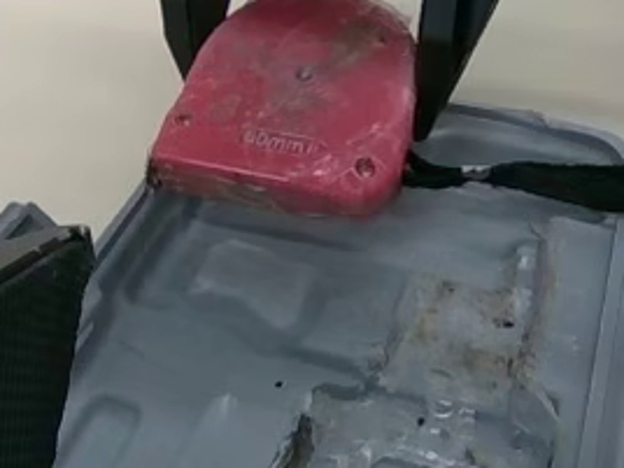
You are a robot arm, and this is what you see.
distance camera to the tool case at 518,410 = 0.189 m
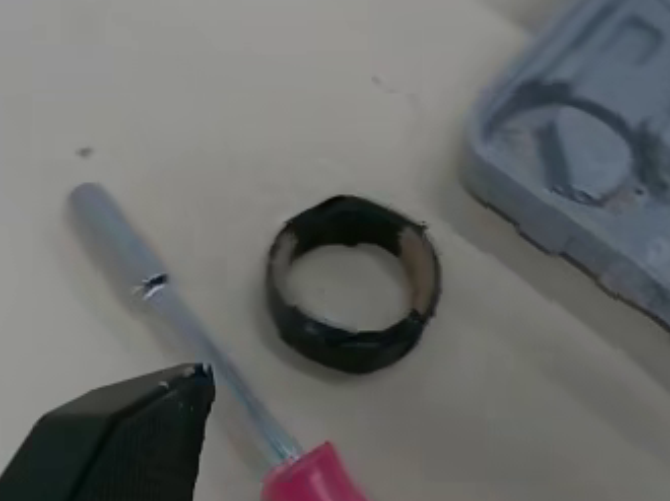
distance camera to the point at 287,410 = 0.179 m
